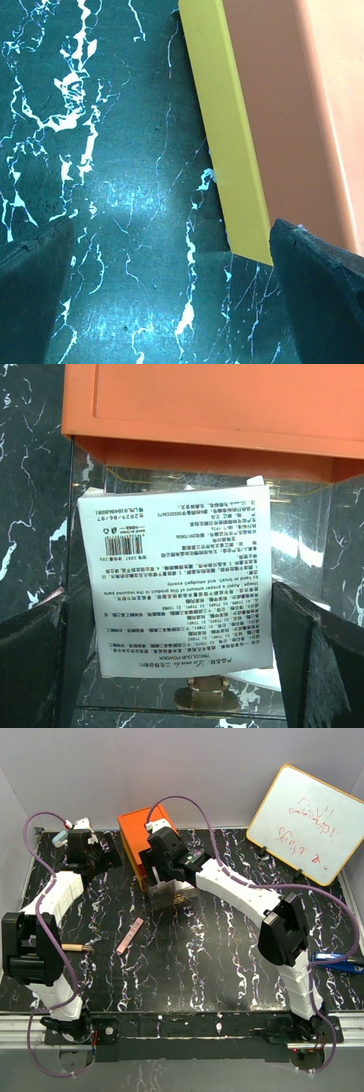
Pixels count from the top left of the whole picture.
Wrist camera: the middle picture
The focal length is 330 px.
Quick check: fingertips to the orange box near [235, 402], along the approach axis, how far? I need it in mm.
70 mm
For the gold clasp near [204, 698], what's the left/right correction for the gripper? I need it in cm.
right by 1 cm
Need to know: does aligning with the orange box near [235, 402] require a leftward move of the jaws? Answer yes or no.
no
